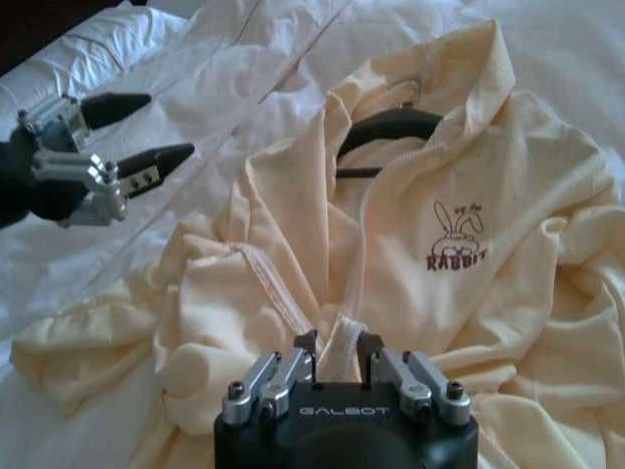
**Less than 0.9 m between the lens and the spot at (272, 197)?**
Yes

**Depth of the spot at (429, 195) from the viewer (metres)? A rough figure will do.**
About 0.37 m

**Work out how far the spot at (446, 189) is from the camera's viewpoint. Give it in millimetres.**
About 365 mm

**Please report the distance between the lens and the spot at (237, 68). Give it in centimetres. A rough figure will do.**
About 65 cm

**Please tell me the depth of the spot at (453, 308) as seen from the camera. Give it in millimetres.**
About 282 mm

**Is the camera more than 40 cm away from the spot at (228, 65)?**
Yes

